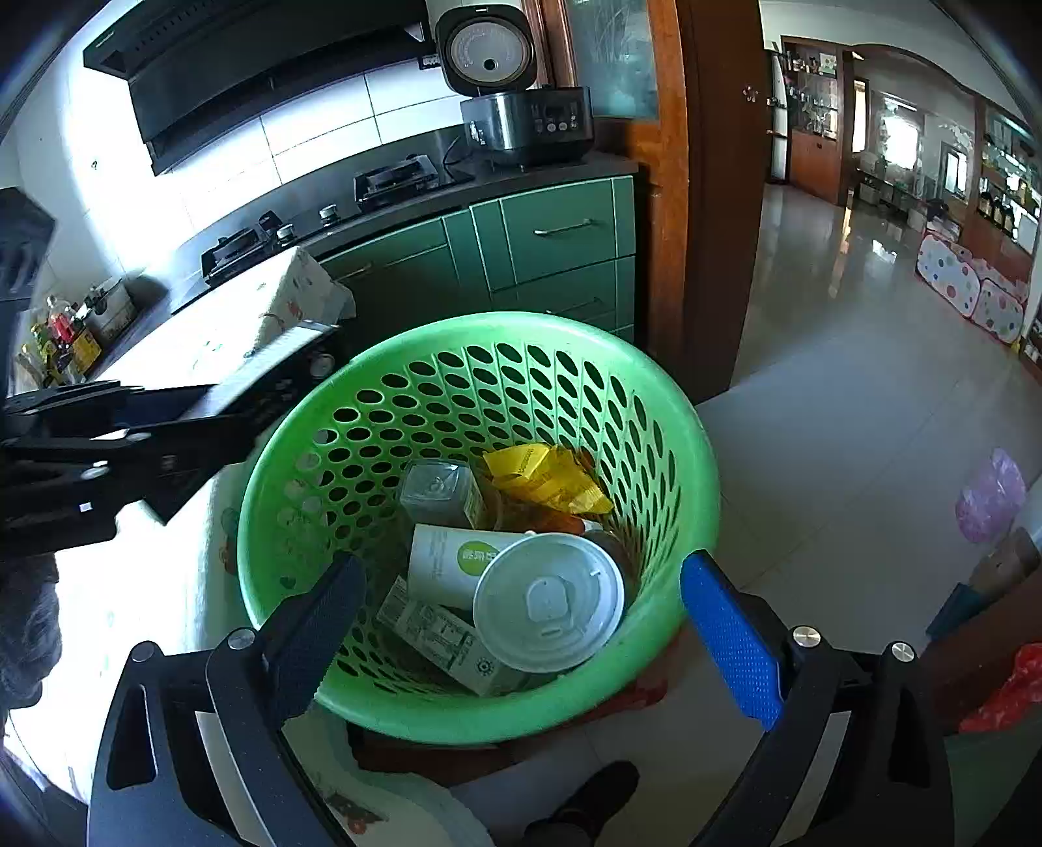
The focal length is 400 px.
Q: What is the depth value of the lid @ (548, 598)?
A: Approximately 23.8 centimetres.
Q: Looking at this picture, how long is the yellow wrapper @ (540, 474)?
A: Estimated 10.2 centimetres.
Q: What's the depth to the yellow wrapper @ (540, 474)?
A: 30.1 centimetres from the camera.
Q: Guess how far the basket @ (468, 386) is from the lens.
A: Its depth is about 31.9 centimetres.
